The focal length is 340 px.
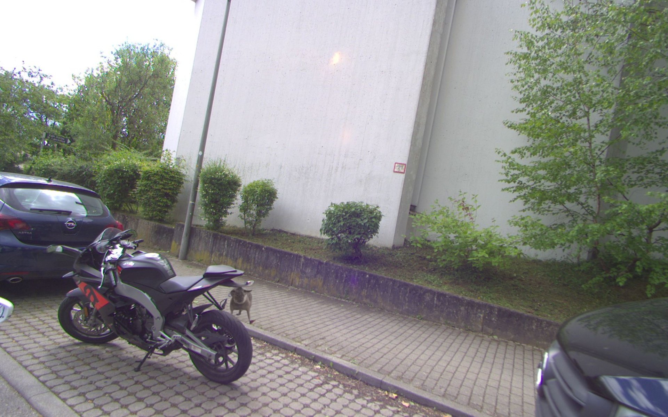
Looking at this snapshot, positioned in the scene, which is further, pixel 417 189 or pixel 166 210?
pixel 166 210

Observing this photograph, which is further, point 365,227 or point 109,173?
point 109,173

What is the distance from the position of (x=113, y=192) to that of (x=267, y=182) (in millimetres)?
4595

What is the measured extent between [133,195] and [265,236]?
4283 mm

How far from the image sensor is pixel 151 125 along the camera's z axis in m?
16.2

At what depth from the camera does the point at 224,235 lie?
755 centimetres

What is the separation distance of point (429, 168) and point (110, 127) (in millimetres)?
13754

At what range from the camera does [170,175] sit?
357 inches

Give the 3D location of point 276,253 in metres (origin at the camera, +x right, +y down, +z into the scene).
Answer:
(-1.20, 0.70, 6.91)

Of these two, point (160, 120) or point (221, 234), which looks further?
point (160, 120)

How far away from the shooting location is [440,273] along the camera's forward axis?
6.34m

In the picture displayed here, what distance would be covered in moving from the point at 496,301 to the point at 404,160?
3.39 metres

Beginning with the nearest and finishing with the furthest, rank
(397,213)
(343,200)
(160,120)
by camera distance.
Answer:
(397,213) < (343,200) < (160,120)

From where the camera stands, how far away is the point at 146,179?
9.18 meters

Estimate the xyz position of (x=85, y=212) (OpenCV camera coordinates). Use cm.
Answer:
(-334, -7, 458)

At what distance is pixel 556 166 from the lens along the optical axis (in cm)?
635

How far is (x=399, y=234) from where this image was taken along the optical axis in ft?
24.6

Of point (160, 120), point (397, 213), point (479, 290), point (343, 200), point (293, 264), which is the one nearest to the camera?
point (479, 290)

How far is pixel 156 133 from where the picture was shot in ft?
56.7

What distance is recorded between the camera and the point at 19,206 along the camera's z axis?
399 centimetres

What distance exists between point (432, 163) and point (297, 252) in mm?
4093

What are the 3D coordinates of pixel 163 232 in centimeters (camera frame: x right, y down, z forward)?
(-441, 36, 880)

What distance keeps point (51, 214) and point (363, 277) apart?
14.9 ft
